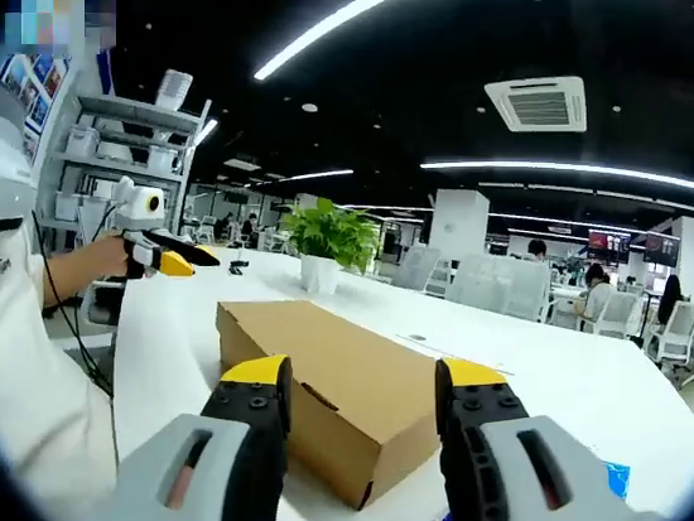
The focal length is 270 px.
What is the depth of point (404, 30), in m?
1.716
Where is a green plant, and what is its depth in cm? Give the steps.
Position in the image: (328, 232)
Edge pixels: (288, 217), (376, 247)
Apparent size = √((376 − 288)² + (247 − 217)²) = 93 px
Real size ≈ 33.9 cm
Depth = focal length × real size ÷ apparent size = 270 × 33.9 ÷ 93 = 98.4 cm
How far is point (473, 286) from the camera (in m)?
1.152
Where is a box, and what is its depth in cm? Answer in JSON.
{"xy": [362, 392], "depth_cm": 18.5}
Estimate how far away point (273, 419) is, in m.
0.063
